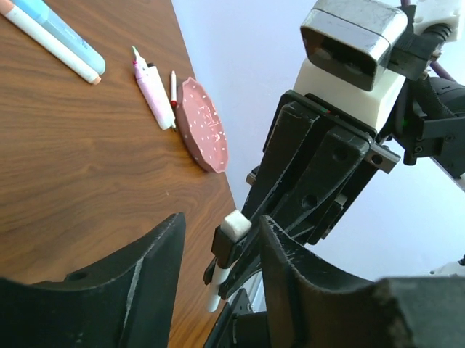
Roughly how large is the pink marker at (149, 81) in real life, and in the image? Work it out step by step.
Real size ≈ 12.9 cm
Edge pixels: (136, 48), (168, 128)
Apparent size = √((168 − 136)² + (128 − 48)²) = 86 px
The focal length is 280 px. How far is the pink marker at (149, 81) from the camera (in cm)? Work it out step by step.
Distance from the camera = focal length × real size / apparent size = 280 × 12.9 / 86 = 42.0 cm
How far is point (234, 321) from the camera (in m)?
0.44
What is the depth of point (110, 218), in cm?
27.9
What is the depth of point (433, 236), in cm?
60.8
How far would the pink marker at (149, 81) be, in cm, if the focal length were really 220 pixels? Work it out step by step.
Distance from the camera = focal length × real size / apparent size = 220 × 12.9 / 86 = 33.0 cm
